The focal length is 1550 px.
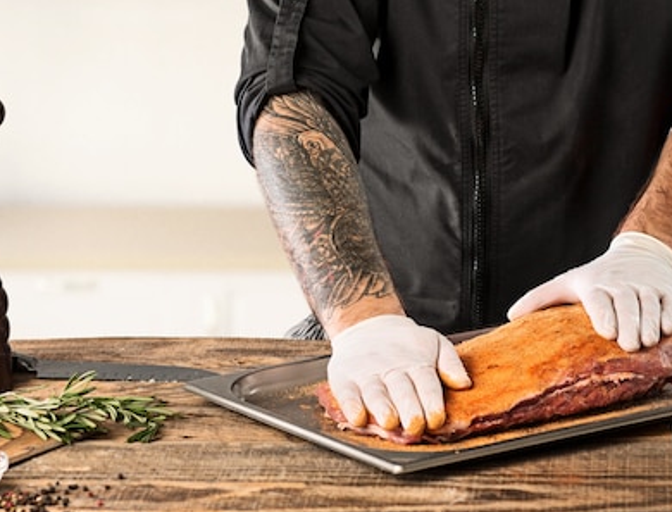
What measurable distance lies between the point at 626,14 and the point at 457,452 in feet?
3.21

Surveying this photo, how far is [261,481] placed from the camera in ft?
4.88

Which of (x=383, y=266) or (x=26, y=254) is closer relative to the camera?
(x=383, y=266)

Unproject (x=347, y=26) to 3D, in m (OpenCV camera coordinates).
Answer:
(0.02, -0.32, 2.12)

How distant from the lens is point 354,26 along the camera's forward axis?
2.13 m

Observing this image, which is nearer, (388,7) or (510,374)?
(510,374)

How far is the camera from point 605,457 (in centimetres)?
153

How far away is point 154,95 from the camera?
4.41 m

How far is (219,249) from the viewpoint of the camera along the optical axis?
3.89 meters

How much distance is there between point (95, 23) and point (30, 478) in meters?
3.01

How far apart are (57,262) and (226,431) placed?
7.38 feet

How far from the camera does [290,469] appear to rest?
1.52 meters

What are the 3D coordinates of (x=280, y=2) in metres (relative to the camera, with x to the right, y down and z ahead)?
(-0.08, -0.35, 2.12)

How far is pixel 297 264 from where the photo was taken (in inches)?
76.5

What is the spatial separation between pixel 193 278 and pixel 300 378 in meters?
2.03

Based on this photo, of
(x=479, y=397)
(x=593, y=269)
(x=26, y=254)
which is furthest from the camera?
(x=26, y=254)

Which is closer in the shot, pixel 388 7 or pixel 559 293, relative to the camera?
pixel 559 293

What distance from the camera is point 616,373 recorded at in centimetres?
163

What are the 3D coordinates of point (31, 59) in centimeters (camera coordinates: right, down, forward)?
(-86, -56, 440)

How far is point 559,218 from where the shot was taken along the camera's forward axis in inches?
90.6

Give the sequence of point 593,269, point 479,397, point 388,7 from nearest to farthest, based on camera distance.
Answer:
point 479,397
point 593,269
point 388,7

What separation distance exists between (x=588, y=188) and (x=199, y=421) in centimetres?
87

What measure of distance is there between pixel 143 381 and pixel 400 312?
32cm
